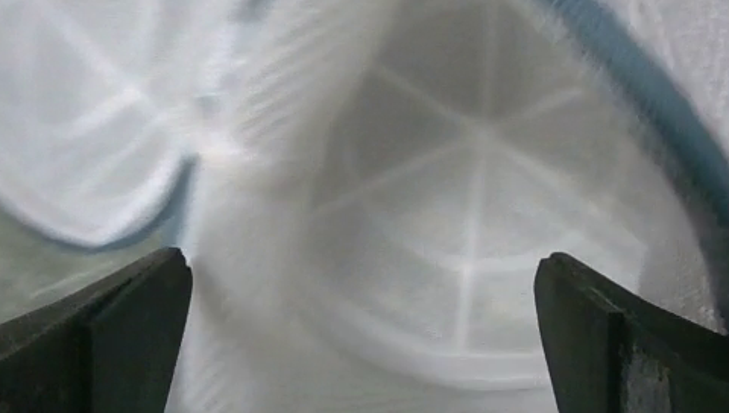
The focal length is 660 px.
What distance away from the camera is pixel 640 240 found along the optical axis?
205mm

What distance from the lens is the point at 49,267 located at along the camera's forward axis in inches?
10.82

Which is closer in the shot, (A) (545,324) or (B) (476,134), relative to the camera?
(A) (545,324)

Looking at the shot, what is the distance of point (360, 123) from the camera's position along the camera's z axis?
0.716ft

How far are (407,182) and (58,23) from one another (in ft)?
0.386

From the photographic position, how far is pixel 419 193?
0.222 m

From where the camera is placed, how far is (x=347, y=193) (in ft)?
0.743

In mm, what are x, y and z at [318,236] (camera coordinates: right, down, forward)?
(-16, 10, 229)

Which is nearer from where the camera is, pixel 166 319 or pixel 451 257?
pixel 166 319

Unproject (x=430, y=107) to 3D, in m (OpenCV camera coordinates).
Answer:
(0.021, -0.032, 0.212)

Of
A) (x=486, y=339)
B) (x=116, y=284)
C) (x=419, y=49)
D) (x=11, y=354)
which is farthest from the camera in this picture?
(x=486, y=339)

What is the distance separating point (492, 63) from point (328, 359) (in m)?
0.119

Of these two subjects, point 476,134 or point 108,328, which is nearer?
point 108,328

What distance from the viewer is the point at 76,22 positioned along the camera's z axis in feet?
0.630

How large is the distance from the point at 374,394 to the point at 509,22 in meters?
0.140

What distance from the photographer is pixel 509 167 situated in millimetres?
212

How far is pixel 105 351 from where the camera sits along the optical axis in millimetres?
106

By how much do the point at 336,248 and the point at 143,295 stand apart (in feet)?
0.372

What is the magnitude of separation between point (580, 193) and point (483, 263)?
4.0 cm

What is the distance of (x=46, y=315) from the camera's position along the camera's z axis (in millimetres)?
105

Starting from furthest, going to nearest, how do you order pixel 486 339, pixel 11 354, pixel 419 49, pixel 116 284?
1. pixel 486 339
2. pixel 419 49
3. pixel 116 284
4. pixel 11 354

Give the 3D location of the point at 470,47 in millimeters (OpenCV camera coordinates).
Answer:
(33, -50, 204)

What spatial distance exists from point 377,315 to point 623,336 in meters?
0.146
